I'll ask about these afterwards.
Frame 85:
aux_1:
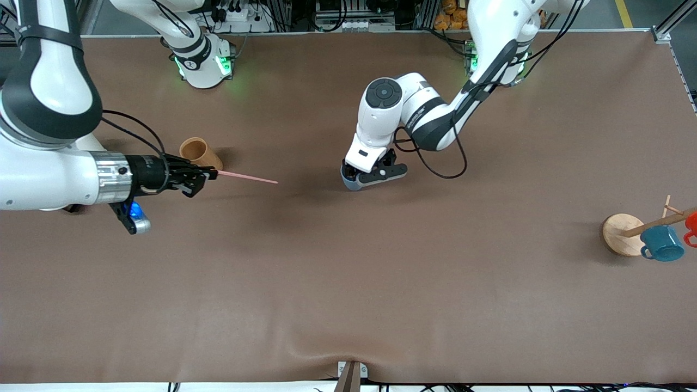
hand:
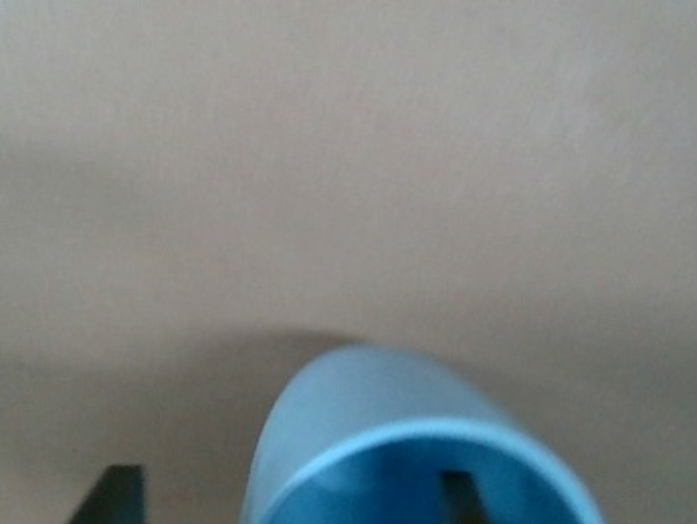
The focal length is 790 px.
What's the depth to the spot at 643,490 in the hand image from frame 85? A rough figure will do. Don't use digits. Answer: Twenty-six centimetres
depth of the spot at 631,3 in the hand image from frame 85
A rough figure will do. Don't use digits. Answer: Twenty-four centimetres
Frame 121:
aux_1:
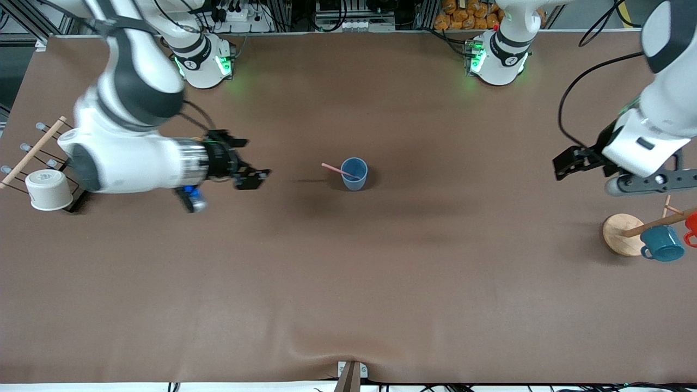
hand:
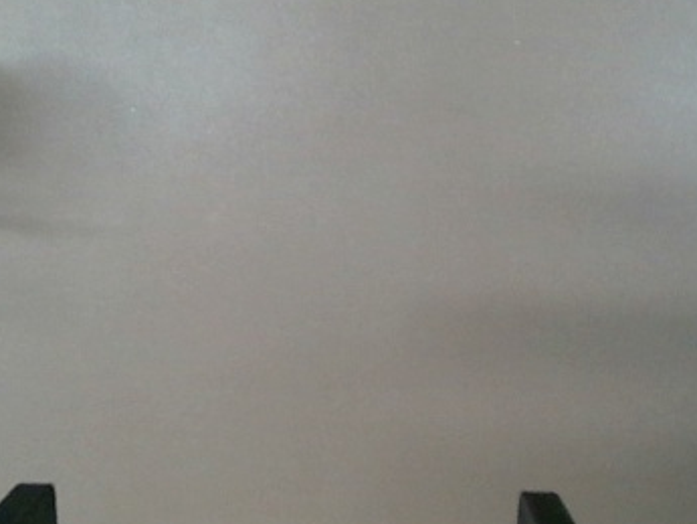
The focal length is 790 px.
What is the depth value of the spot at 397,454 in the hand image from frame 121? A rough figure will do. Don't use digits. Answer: Fifty-nine centimetres
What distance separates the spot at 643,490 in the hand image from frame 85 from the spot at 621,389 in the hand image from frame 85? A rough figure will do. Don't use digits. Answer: Four centimetres
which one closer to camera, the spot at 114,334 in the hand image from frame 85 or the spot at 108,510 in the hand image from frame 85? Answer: The spot at 108,510 in the hand image from frame 85
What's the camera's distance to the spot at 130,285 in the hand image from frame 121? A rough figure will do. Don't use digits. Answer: Fifty-seven centimetres
